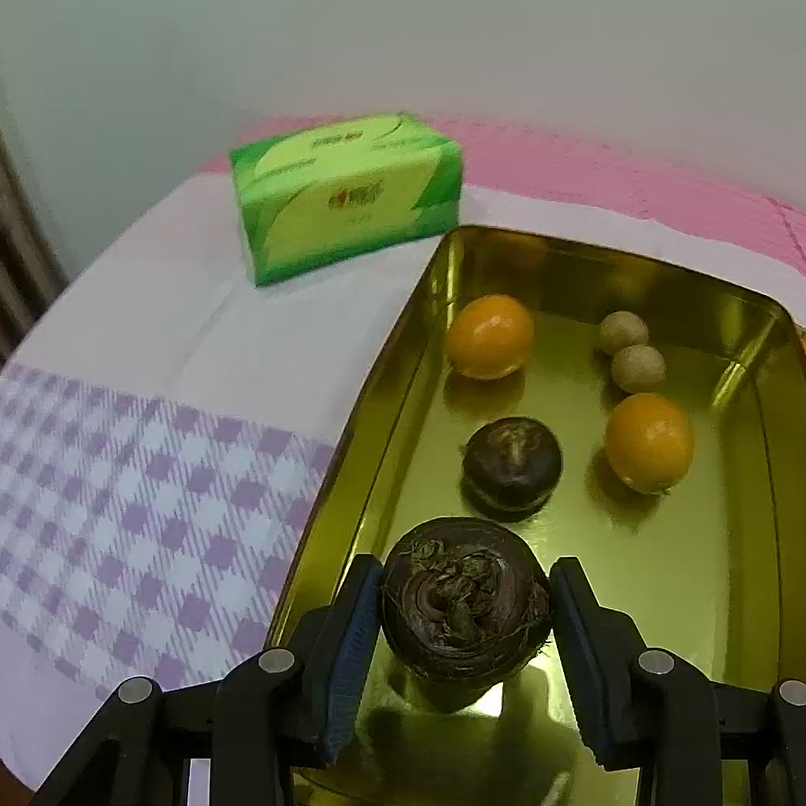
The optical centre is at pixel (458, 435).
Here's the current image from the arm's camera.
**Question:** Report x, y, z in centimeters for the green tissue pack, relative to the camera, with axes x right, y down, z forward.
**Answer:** [-6.7, -13.7, 23.4]

